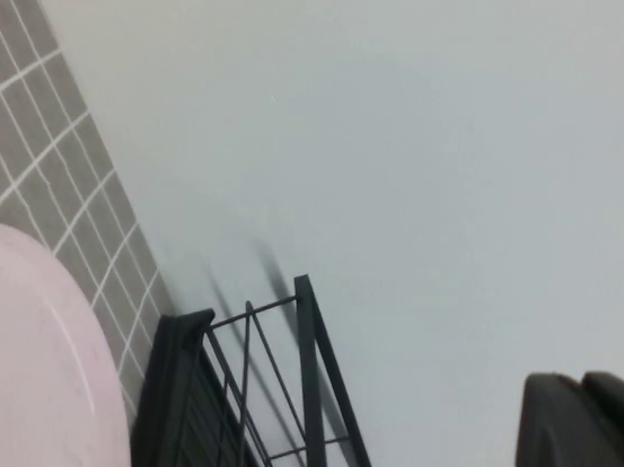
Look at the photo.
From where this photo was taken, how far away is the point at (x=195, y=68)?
About 0.520 meters from the camera.

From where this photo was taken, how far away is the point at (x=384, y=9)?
About 0.501 meters from the camera.

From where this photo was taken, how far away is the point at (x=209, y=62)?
About 0.518 meters from the camera.

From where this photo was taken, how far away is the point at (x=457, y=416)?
About 0.648 meters from the camera.

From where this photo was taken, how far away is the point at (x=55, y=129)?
About 0.473 meters from the camera.

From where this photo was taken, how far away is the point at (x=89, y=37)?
About 0.511 meters from the camera.

